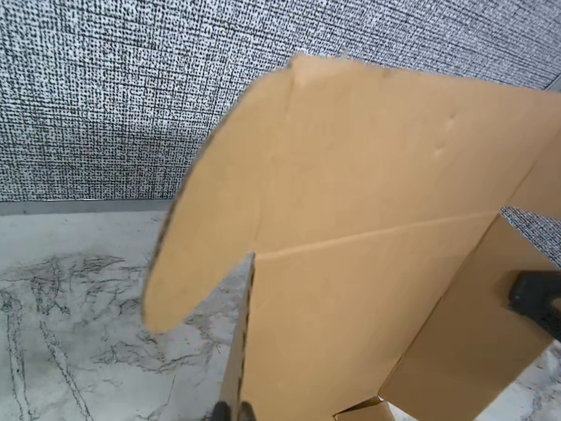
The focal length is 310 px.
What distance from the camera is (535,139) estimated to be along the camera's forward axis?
145mm

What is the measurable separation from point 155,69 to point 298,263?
286mm

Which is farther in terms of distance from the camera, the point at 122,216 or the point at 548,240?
the point at 548,240

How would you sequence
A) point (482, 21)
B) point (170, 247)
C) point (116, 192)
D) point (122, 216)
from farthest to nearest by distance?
point (482, 21) > point (116, 192) > point (122, 216) > point (170, 247)

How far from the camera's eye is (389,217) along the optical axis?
115mm

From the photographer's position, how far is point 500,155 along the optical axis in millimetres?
136

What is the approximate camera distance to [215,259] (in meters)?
0.074

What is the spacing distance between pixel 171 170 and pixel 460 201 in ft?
1.094

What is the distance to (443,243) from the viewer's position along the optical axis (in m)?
0.152

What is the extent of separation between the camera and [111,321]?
0.843 ft

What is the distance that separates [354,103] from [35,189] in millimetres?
378

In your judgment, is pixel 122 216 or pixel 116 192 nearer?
pixel 122 216

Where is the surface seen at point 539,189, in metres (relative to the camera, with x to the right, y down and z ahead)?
(0.117, -0.008, 0.167)

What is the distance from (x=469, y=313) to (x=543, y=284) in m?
0.033

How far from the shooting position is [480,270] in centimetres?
17.9

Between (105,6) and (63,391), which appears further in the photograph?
(105,6)

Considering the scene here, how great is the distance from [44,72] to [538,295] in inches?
14.96

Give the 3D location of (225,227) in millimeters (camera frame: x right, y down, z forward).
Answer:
(-13, 4, 71)

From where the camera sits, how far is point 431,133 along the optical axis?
0.101 meters

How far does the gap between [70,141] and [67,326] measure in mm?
184

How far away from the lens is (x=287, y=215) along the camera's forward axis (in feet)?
0.276

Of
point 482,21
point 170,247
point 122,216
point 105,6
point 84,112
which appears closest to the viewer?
point 170,247

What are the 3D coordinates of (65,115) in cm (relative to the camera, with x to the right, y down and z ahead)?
(-21.7, -8.9, 29.0)
